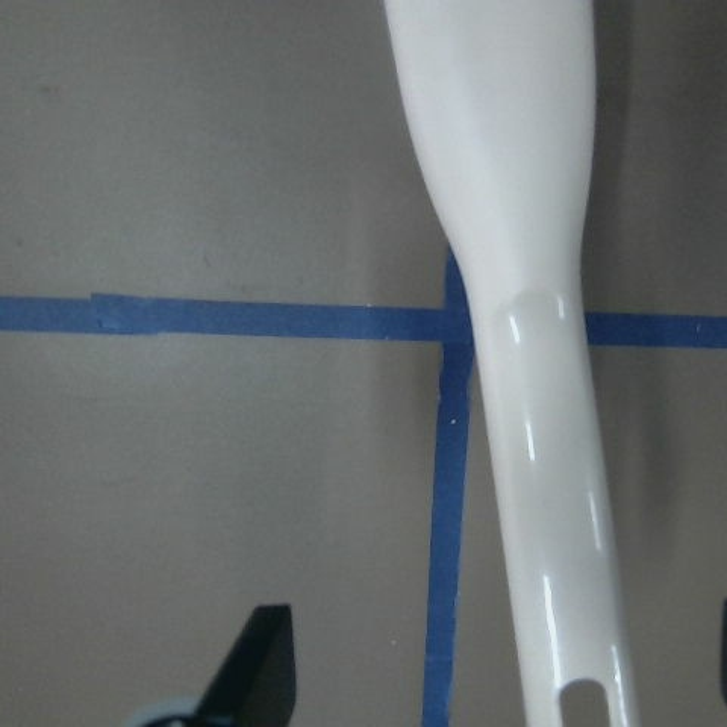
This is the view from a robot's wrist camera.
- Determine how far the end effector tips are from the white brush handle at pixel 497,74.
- 0.116 m
